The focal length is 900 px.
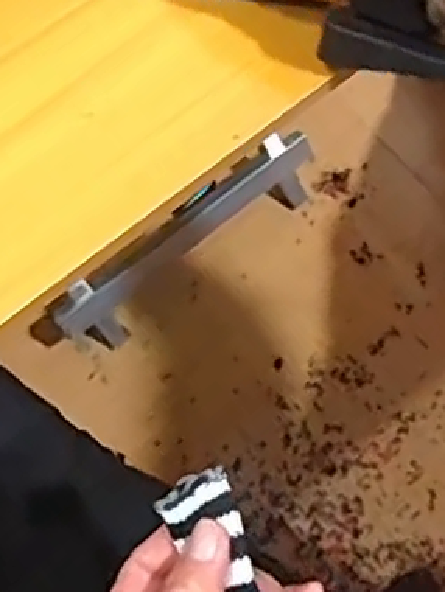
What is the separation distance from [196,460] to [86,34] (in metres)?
0.50

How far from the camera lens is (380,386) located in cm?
85.5

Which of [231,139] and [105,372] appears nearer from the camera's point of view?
[231,139]

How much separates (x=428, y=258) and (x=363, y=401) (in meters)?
0.15

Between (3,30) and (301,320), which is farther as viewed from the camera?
(301,320)

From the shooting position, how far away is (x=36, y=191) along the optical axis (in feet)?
1.39

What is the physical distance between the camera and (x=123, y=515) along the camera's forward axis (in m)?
0.58

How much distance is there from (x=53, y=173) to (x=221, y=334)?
1.547 ft

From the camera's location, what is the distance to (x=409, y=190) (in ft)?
2.98

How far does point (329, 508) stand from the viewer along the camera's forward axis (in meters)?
0.83

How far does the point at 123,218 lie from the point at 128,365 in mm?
469

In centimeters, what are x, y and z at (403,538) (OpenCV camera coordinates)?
(15.8, 20.8, 81.6)

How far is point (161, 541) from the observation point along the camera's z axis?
1.285ft

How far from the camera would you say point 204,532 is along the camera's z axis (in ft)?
1.22

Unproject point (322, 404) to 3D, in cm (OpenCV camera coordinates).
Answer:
(9.3, 9.8, 85.4)

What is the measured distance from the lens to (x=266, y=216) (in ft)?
2.95

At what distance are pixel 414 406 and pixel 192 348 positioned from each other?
215mm

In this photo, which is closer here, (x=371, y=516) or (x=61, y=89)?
(x=61, y=89)

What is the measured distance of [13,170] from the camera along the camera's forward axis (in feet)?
1.39

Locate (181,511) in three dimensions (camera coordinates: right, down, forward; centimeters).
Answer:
(-1.6, 8.4, 37.5)

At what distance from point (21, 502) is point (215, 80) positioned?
0.979 ft
